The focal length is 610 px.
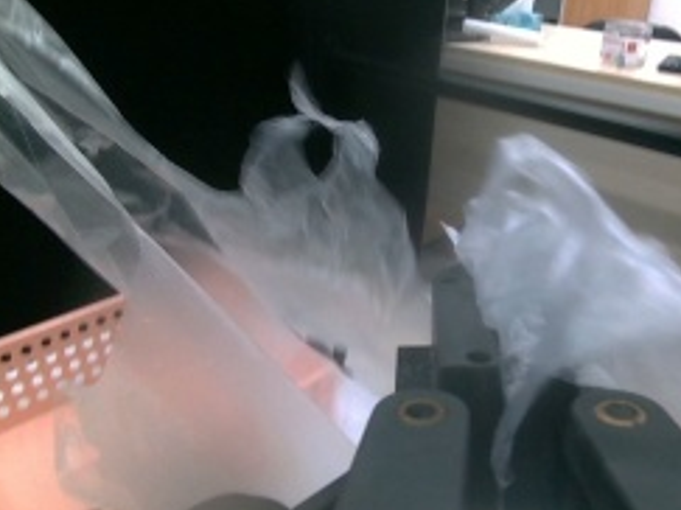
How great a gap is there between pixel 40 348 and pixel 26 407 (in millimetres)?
54

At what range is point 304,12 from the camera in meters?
1.63

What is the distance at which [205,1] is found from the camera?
1558mm

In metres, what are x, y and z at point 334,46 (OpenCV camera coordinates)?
(-0.008, -0.534, 1.595)

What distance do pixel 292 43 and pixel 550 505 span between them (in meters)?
1.75

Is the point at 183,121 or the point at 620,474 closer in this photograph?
the point at 620,474

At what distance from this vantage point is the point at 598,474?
0.192 feet

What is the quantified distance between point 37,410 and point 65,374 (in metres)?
0.04

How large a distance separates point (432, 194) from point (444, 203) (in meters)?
0.05

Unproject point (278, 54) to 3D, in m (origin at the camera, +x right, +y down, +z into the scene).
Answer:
(-0.163, -0.558, 1.758)

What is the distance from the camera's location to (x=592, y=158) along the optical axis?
1.47 meters

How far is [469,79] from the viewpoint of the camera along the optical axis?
1.41m

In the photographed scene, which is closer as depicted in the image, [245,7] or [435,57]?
[435,57]

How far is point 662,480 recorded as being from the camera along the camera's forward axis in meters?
0.06

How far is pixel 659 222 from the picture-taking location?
4.549 ft

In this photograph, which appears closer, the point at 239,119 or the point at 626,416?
the point at 626,416

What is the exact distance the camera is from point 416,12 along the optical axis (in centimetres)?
140.1

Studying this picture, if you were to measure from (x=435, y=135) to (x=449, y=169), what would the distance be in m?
0.11

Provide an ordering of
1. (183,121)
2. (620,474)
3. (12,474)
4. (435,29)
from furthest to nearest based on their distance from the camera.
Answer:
(183,121), (435,29), (12,474), (620,474)

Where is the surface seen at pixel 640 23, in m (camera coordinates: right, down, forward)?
(0.808, -0.626, 1.562)

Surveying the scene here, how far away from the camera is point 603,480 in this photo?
5.7 cm

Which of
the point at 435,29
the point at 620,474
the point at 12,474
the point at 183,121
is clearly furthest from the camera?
the point at 183,121
